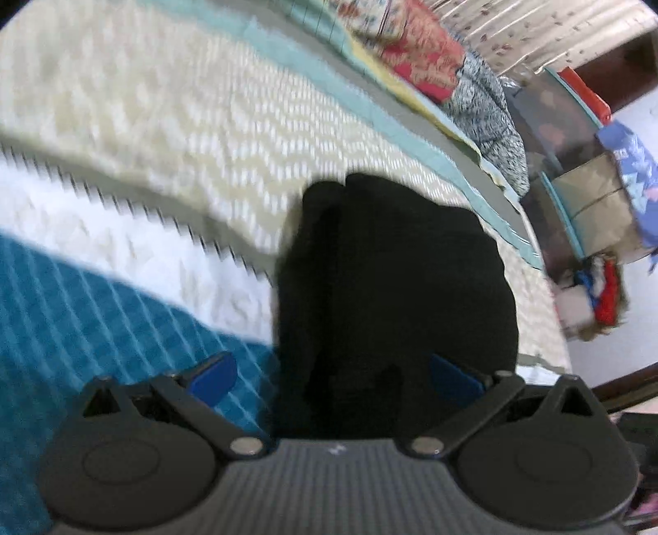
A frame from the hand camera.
[request] What's the camera's distance to the spot at pixel 136,338?
A. 117 millimetres
B. 252 millimetres
[reply] A
[request] What's the camera's distance to the spot at pixel 286,166?
A. 491 millimetres
B. 114 millimetres
C. 237 millimetres
[reply] C
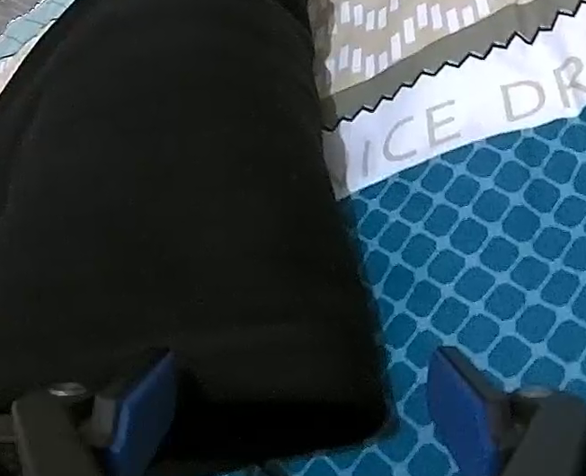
[request] What's the camera's distance to the spot at pixel 291,365?
A. 102 millimetres
B. 170 millimetres
[reply] B
[request] What's the camera's distance to the spot at pixel 532,61?
A. 586 millimetres
B. 363 millimetres
C. 225 millimetres
[reply] C
